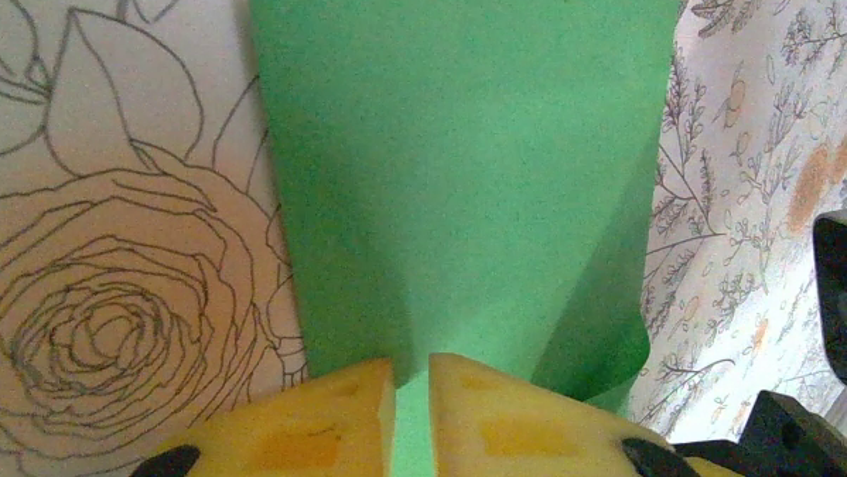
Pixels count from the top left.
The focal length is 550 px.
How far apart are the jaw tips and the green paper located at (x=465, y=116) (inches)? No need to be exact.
The gap between the jaw tips and the green paper is about 2 inches.
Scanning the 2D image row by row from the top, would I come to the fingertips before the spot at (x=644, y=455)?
Yes.
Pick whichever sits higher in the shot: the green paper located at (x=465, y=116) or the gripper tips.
The green paper located at (x=465, y=116) is higher in the shot.
